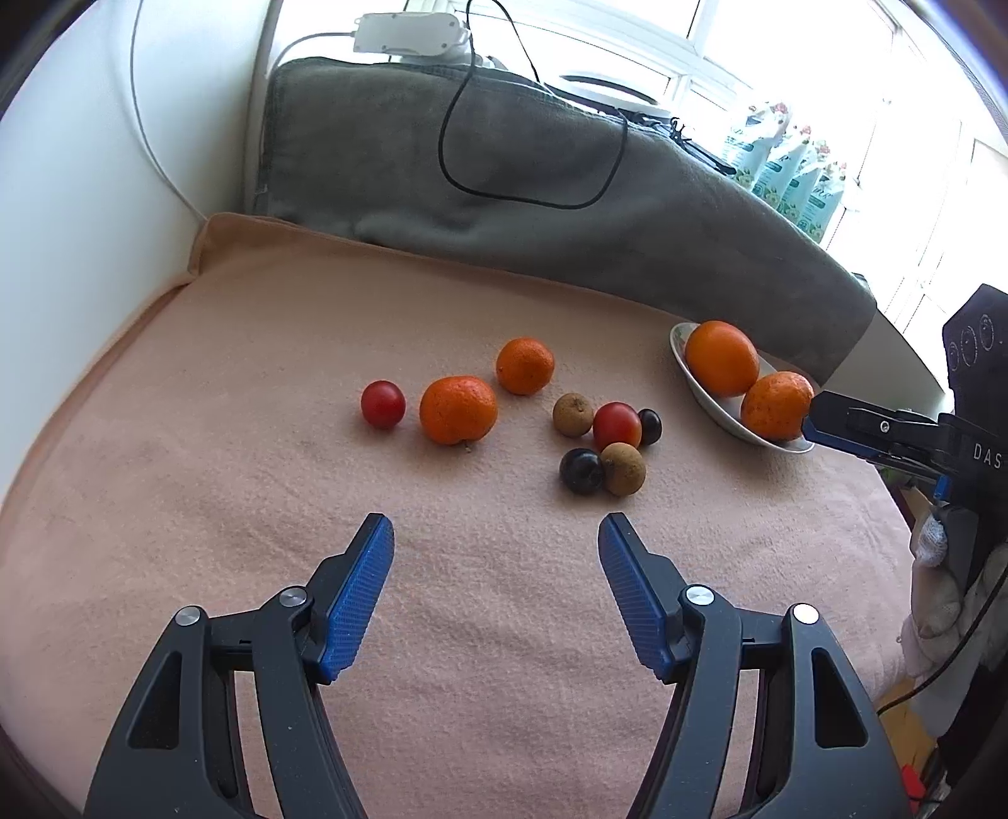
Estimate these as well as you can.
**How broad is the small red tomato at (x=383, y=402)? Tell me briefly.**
Looks like 23 mm.

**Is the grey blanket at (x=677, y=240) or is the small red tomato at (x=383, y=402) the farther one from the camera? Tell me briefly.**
It's the grey blanket.

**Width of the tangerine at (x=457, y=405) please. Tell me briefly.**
I'd say 39 mm.

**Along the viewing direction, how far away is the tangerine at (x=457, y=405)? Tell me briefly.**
I'd estimate 188 mm.

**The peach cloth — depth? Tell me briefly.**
About 145 mm from the camera.

